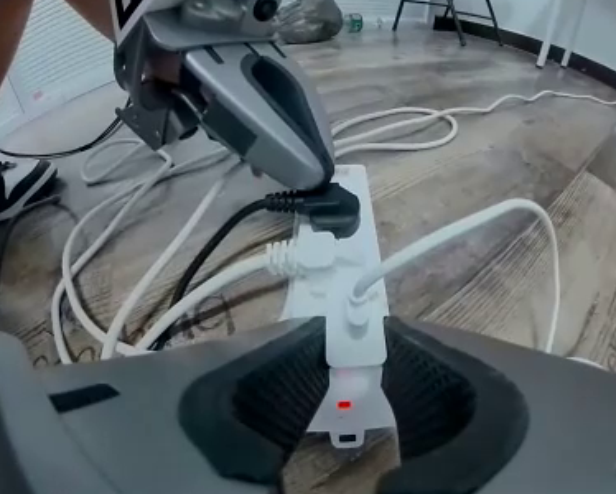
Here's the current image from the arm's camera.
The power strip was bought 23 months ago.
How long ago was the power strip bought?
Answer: 23 months ago
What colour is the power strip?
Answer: The power strip is white.
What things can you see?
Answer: Power strip, plugs, cables, grippers, shoe, plastic bag, bottle, furniture legs
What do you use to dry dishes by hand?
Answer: A dish towel
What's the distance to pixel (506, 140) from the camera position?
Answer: 272 millimetres.
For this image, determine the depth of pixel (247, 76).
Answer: 127 millimetres.
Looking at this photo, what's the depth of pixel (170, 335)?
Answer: 183 millimetres.
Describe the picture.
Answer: Grey grippers are working around a white power strip with black and white plugs, on a wood-look floor strewn with cables.
